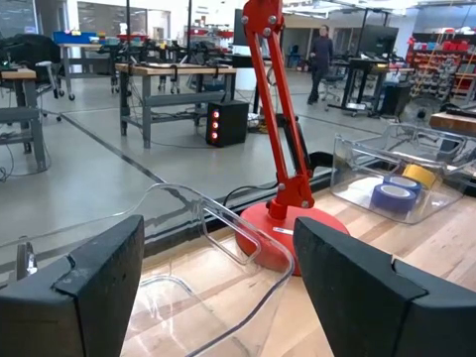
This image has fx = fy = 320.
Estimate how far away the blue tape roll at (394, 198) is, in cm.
53.3
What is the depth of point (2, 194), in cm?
245.7
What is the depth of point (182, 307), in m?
0.317
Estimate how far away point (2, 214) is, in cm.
219.5
